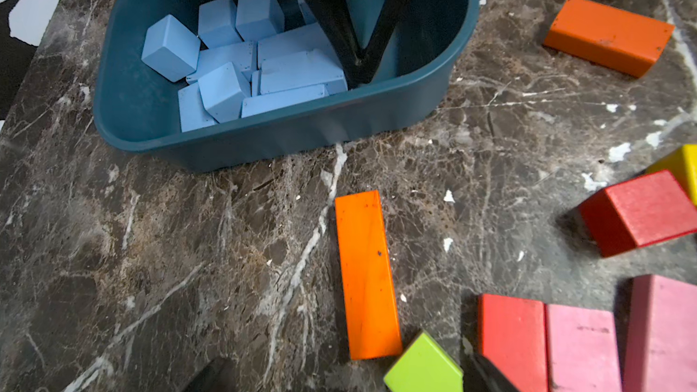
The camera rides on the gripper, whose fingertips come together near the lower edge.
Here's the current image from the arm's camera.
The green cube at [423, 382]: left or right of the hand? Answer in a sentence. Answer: I'm going with right.
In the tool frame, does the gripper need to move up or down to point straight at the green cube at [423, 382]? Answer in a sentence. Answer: In the gripper's own frame, the vertical direction toward the green cube at [423, 382] is down.
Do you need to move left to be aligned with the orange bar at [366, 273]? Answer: no
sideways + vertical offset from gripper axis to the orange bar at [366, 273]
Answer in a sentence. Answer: Move 14 mm to the right and 35 mm down.
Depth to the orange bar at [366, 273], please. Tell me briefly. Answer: 183 mm or so.
